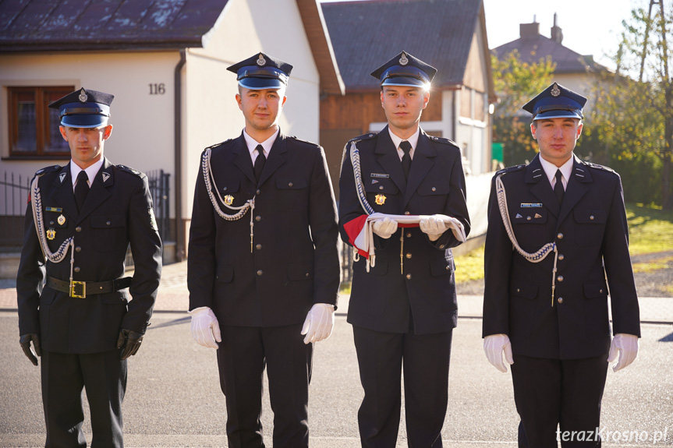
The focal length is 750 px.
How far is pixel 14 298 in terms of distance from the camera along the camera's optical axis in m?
10.6

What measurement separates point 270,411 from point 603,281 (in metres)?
2.92

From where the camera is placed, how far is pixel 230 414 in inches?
160

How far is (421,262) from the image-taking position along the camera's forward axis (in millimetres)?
4102

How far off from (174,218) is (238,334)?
11027 millimetres

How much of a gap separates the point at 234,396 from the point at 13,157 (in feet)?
42.8

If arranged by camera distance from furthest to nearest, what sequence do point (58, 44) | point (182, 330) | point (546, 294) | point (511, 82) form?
point (511, 82)
point (58, 44)
point (182, 330)
point (546, 294)

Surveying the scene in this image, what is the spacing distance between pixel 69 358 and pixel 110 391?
290mm

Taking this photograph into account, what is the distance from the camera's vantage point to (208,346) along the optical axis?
13.0 ft

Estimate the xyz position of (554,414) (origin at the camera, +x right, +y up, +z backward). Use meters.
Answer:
(1.13, -0.98, -3.85)

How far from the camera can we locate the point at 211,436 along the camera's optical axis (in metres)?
5.18

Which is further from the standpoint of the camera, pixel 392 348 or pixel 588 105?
pixel 588 105

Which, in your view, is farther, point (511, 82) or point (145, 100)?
point (511, 82)

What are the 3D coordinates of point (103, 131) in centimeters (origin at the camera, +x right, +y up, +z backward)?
(-134, 53, -429)

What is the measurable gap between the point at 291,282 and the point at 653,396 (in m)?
3.65

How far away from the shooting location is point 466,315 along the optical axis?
9828mm

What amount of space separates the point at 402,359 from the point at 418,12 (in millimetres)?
24962

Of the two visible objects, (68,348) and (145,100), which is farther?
(145,100)

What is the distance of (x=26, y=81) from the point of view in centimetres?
1533

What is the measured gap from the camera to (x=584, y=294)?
12.7ft

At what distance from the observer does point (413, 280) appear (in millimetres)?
4094

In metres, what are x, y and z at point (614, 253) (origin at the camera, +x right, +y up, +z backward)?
(1.45, -0.15, -3.89)

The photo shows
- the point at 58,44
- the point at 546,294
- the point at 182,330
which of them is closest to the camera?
the point at 546,294
